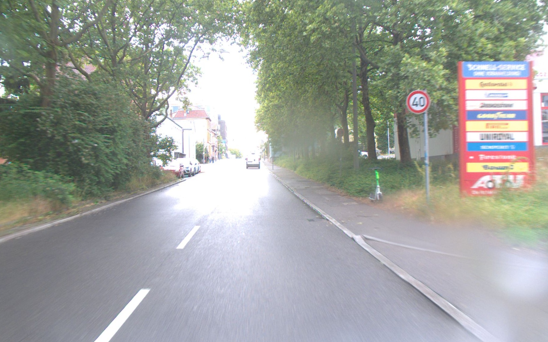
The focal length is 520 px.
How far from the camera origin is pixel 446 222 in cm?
1173

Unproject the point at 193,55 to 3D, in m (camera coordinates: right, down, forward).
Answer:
(-5.69, -7.77, 36.76)

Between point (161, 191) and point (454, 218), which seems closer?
point (454, 218)

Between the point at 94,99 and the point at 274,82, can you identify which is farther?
the point at 274,82

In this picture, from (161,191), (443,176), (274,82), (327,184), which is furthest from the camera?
(274,82)

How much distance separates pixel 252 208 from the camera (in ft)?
54.1

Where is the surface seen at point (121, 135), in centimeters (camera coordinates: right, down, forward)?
(-527, -117, 1801)

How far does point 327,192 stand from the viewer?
23159 millimetres

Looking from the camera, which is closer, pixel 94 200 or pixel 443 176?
pixel 94 200

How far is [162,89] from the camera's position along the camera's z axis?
33.2 meters

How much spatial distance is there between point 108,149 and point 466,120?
10.5 metres

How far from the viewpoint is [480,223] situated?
10590 millimetres

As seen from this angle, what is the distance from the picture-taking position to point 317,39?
19.5 metres

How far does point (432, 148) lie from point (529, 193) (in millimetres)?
28167

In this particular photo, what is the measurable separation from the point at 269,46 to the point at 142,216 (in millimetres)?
19726

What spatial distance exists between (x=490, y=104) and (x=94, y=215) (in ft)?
35.9

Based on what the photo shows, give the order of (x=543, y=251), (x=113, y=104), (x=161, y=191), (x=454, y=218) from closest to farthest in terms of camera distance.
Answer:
(x=543, y=251) → (x=454, y=218) → (x=113, y=104) → (x=161, y=191)

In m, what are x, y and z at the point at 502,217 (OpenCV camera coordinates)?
(4.43, 0.87, 10.29)

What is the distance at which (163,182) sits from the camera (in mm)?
29424

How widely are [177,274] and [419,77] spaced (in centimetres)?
1243

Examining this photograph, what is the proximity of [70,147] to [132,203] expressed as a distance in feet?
11.9

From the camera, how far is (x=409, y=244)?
9.08 meters

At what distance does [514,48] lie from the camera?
1889 cm
